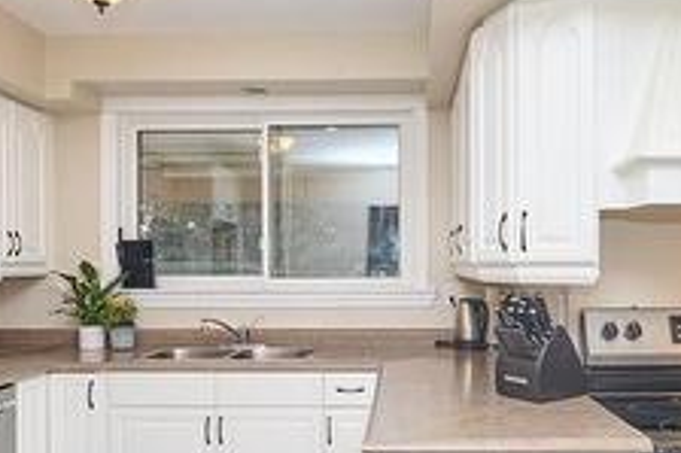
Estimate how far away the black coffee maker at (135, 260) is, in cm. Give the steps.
Edges: (137, 236), (137, 290)
Actual size ~ 27.9 cm
Apparent size = 290 - 236 = 54 px
Focal length ~ 720 px
Distance = focal length * actual size / apparent size = 720 * 27.9 / 54 = 372.0 cm
